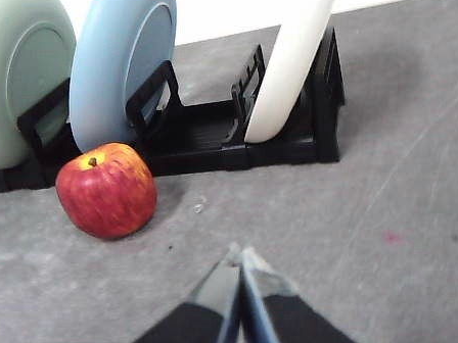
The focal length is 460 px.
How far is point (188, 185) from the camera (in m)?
0.42
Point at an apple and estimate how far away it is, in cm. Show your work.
Position in the image: (105, 187)
Edges: (67, 213), (149, 172)
Size in pixels = sqrt((149 - 67)^2 + (213 - 172)^2) = 92 px
True size: about 6.8 cm
Depth = focal length * true size / size in pixels = 460 * 6.8 / 92 = 34.0 cm
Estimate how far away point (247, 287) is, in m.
0.11
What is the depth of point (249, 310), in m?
0.10
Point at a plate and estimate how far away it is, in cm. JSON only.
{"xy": [14, 42], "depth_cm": 41.3}
